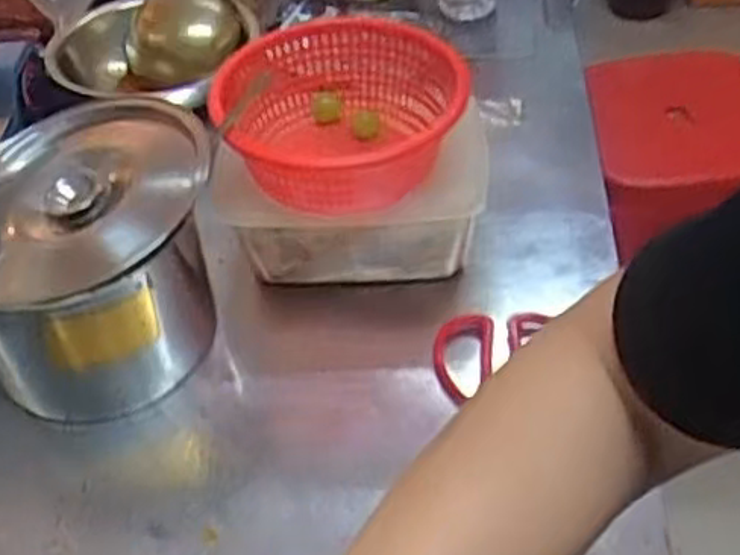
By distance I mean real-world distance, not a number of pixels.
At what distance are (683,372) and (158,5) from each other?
75.7cm

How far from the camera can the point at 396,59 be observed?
2.490 feet

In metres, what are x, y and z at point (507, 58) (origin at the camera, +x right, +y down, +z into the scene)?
(0.149, -0.238, 1.056)

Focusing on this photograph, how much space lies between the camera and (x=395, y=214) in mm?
697

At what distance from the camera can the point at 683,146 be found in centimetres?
137.8

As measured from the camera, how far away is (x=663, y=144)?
1373 mm

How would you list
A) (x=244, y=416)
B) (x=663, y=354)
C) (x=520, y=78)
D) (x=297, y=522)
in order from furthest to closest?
(x=520, y=78)
(x=244, y=416)
(x=297, y=522)
(x=663, y=354)

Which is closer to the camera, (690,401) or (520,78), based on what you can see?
(690,401)

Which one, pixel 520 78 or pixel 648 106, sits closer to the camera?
pixel 520 78

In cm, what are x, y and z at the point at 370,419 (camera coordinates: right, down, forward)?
(0.0, 9.6, 66.1)

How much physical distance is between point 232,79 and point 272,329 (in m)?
0.208

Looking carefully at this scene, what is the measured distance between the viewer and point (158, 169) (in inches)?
27.54

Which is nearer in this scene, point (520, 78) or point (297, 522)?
point (297, 522)

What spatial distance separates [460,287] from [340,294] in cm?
9.5

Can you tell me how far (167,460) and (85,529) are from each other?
0.080 m

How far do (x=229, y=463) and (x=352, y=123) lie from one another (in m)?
0.281

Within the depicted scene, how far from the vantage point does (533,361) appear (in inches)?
15.18

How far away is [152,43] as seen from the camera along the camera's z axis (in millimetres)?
959

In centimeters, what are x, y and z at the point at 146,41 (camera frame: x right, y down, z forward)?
(-23.4, -24.7, 99.2)

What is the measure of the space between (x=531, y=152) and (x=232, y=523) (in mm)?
415

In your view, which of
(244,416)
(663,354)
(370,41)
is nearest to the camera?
(663,354)

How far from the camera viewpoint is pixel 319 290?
2.534 ft

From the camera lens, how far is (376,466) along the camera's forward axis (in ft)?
2.107
